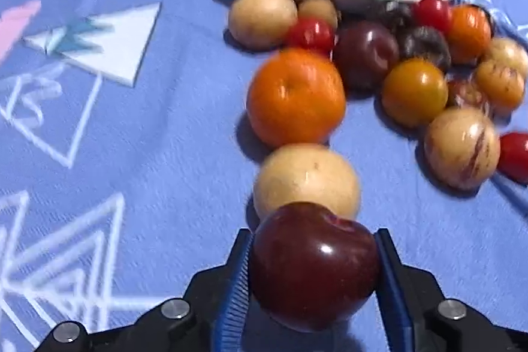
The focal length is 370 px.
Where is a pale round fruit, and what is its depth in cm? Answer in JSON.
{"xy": [295, 172], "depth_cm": 14.1}
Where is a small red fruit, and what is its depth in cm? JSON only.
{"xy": [432, 12], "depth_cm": 23.0}
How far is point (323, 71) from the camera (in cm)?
16.7
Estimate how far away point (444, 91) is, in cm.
19.6
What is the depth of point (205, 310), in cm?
7.6
